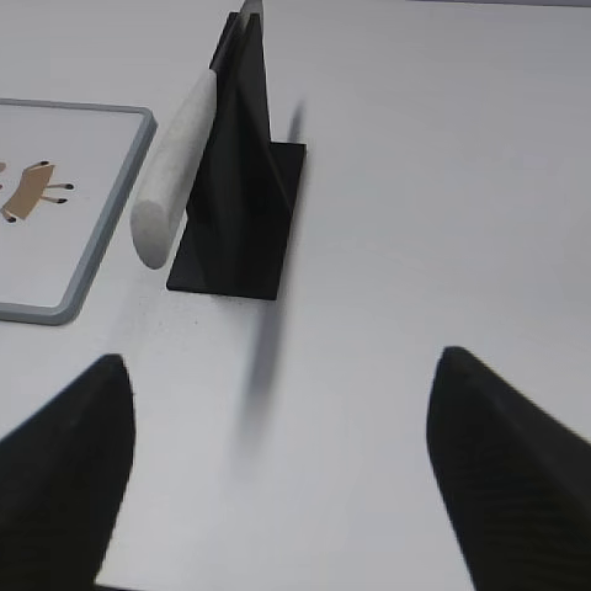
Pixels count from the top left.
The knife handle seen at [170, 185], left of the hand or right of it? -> left
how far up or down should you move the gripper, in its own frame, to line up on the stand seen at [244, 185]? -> 4.4 cm down
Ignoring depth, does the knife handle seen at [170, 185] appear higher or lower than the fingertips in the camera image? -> higher
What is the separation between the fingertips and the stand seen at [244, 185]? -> 30.8 cm
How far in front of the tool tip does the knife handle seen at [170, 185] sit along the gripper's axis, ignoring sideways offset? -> 17.5 cm
